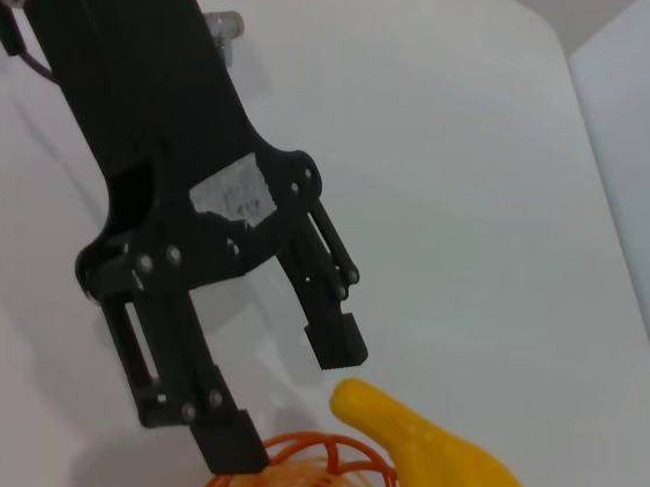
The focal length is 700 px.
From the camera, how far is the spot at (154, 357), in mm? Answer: The spot at (154, 357) sits about 190 mm away.
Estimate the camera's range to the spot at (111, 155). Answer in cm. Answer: About 19.5 cm from the camera.
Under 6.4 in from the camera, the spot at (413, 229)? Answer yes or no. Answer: No.
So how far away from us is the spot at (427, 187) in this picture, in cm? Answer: Its depth is about 42.3 cm.
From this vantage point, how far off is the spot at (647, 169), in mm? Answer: I'd say 546 mm.
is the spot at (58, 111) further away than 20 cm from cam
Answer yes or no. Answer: Yes.
